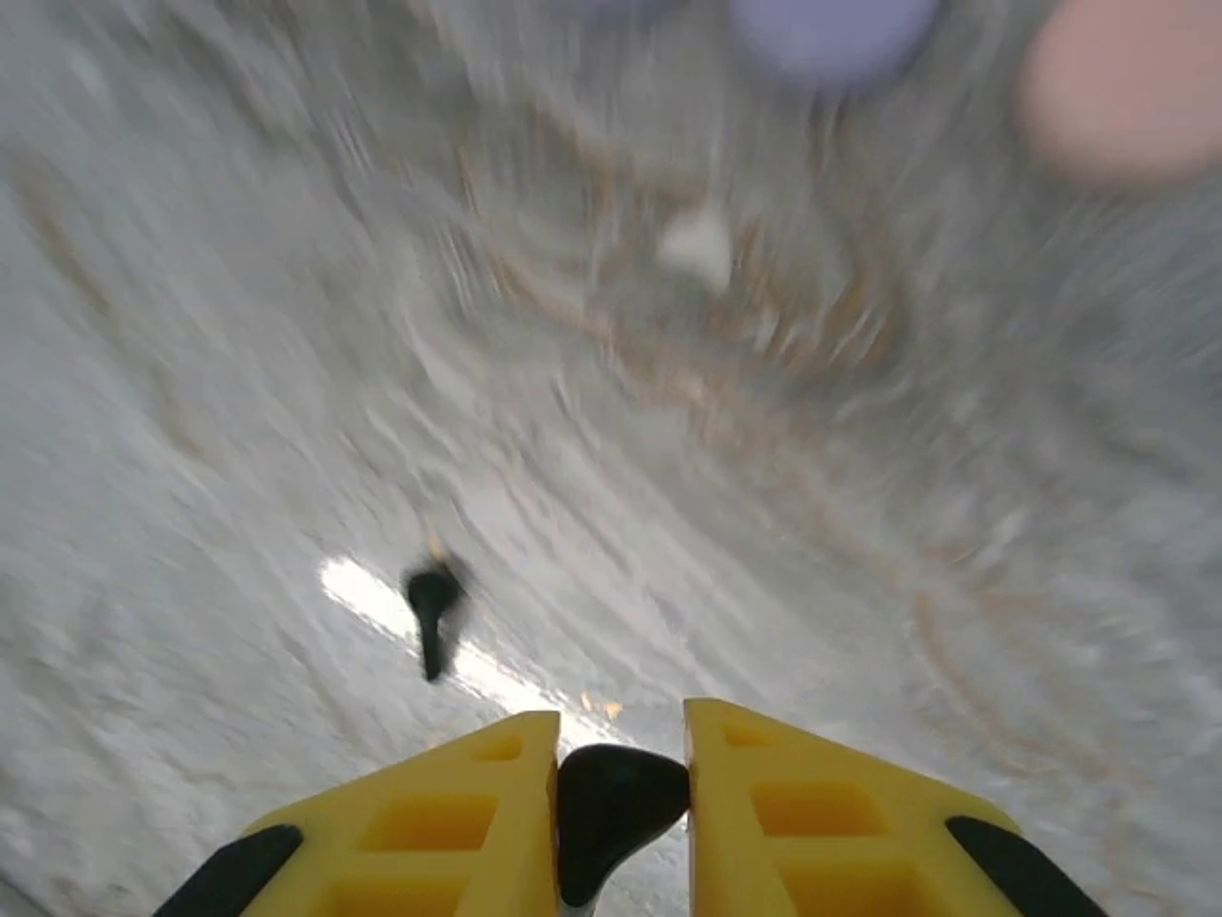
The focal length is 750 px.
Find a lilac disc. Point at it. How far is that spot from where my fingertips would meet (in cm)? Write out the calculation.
Where the fingertips would meet: pixel (621, 741), depth ≈ 9.3 cm
Lilac disc: pixel (825, 46), depth ≈ 17.0 cm
Forward = object depth − fingertip depth = 17.0 − 9.3 = 7.7 cm
Right of the fingertips ≈ 4.8 cm
Down from the fingertips ≈ -13.0 cm
Straight-line distance = √(forward² + right² + down²) = √(7.7² + 4.8² + (-13.0)²) = 15.9 cm
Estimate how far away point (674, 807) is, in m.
0.089
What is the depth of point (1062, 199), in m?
0.177
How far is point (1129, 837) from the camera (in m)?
0.180
